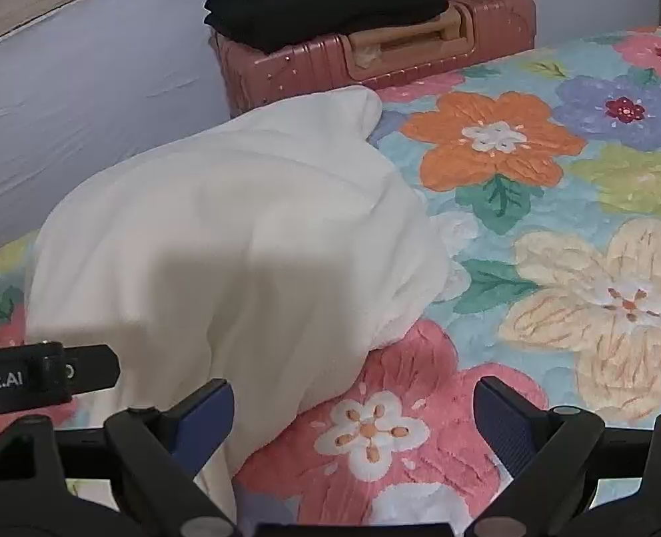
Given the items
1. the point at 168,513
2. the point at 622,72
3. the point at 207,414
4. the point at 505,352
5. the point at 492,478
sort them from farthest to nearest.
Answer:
1. the point at 622,72
2. the point at 505,352
3. the point at 492,478
4. the point at 207,414
5. the point at 168,513

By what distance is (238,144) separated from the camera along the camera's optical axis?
0.36 metres

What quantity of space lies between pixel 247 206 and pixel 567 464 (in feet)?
0.88

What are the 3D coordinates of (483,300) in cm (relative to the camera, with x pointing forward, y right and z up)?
(30.5, 9.6, -2.0)

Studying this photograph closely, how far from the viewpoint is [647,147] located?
0.39 metres

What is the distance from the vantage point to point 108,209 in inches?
11.75

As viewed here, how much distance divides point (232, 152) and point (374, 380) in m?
0.18

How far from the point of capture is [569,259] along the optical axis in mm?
315

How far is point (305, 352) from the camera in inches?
11.61

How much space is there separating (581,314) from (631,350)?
4.0 cm

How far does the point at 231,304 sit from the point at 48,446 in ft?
0.70

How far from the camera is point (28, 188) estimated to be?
0.78 metres

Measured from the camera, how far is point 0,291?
1.432 feet

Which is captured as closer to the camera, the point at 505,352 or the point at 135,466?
the point at 135,466

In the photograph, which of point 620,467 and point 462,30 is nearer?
point 620,467

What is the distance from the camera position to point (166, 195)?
29.6cm

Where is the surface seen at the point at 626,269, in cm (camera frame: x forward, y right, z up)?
(29.8, 20.1, 0.0)

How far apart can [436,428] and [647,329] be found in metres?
0.15

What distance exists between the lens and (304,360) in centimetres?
29.2

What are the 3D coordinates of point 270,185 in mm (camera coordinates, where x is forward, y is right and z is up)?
(326, -40, 55)

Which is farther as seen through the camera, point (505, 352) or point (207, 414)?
point (505, 352)

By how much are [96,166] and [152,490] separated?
0.87m

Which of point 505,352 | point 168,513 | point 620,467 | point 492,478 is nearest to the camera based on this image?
point 168,513
